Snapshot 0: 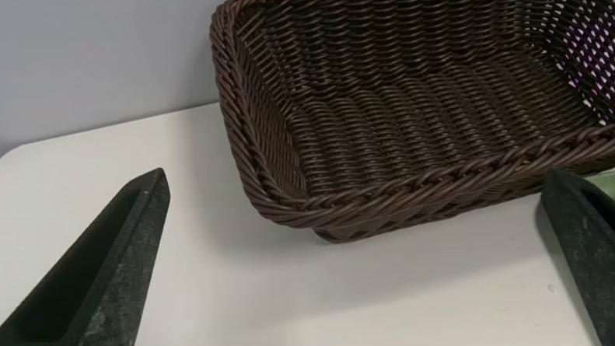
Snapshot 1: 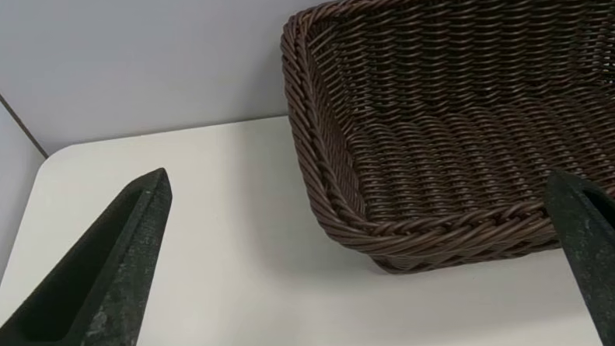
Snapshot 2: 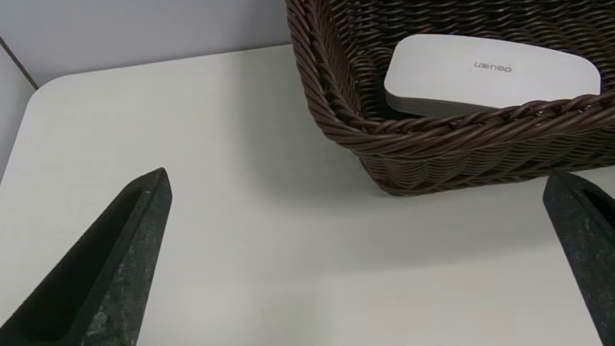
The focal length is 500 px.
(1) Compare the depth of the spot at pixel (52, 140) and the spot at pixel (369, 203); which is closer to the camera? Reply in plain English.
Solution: The spot at pixel (369, 203) is closer.
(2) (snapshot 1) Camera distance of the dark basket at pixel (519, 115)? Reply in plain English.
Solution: 392 millimetres.
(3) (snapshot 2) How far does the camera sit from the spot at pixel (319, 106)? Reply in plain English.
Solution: Estimated at 235 millimetres.
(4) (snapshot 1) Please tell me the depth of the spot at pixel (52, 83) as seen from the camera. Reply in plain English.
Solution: I'd estimate 398 millimetres.
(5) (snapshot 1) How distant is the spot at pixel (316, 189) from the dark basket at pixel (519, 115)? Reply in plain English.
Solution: Looks like 220 millimetres.
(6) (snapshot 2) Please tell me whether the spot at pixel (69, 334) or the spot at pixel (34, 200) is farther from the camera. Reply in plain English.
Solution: The spot at pixel (34, 200) lies farther out.
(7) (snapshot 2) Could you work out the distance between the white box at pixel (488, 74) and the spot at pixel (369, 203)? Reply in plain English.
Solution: It's about 108 millimetres.
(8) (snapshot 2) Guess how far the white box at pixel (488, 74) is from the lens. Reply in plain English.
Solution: About 311 millimetres from the camera.
